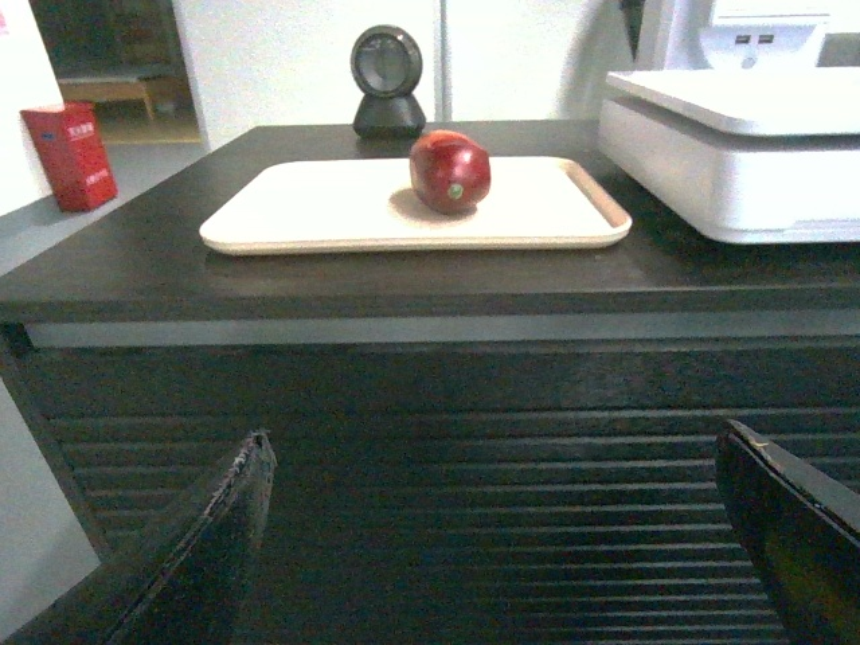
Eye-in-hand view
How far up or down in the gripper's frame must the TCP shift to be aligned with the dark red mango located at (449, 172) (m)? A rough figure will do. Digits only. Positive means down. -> 0.03
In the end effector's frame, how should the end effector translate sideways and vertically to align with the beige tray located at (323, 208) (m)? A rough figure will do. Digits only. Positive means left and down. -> 0.11, 0.07
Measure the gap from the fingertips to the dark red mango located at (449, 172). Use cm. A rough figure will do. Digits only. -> 33
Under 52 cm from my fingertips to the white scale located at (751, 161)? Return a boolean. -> True
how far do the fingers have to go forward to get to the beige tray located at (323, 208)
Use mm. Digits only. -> 373
